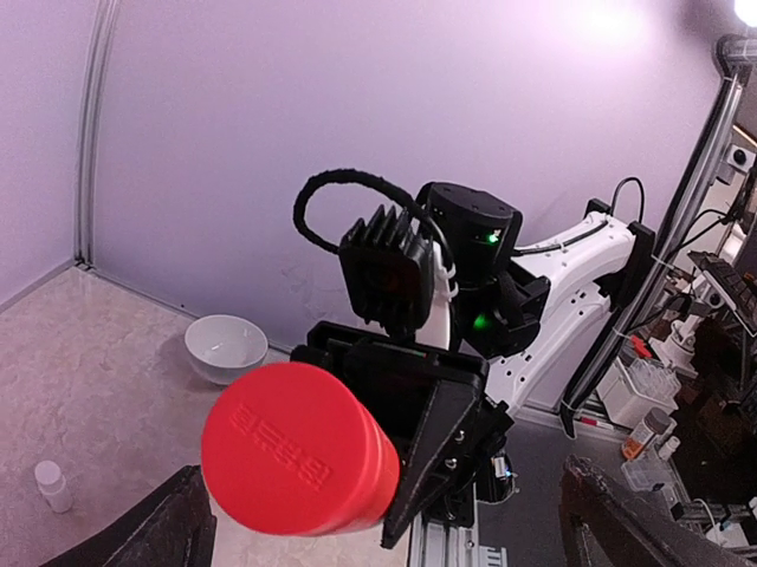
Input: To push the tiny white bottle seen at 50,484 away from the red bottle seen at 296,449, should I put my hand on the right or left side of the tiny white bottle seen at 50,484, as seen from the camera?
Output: right
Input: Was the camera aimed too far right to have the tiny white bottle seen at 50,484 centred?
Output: yes
